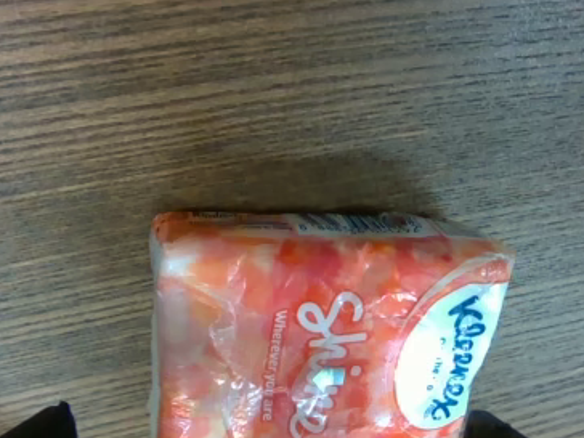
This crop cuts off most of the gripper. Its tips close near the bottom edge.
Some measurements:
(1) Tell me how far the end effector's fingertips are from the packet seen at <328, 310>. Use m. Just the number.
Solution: 0.026
